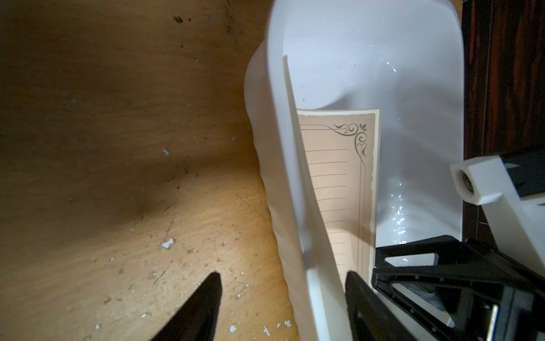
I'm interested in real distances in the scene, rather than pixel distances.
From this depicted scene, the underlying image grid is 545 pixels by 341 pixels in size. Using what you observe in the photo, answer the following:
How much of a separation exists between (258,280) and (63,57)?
0.183 meters

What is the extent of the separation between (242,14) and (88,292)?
7.60 inches

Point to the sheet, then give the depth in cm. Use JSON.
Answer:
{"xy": [333, 177], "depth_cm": 20.1}

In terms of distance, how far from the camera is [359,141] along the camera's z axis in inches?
8.54

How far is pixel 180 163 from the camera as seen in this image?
0.416 ft

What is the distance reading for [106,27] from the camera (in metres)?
0.102

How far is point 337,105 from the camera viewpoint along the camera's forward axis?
193 millimetres

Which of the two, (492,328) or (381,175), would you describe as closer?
(492,328)

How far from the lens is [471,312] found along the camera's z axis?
12.5 cm

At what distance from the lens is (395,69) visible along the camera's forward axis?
0.207 metres

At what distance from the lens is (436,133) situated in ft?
0.704

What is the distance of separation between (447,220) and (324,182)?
0.165 metres

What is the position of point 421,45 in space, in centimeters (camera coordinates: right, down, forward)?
(13.6, -11.4, 18.3)

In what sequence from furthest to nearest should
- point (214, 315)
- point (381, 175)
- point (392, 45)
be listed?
point (381, 175)
point (392, 45)
point (214, 315)

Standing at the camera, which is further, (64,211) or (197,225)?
(197,225)

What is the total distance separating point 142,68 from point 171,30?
29mm

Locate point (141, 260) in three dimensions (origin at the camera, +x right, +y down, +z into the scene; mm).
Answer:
(-86, 52, 119)

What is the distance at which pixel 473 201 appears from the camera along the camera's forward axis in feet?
0.468
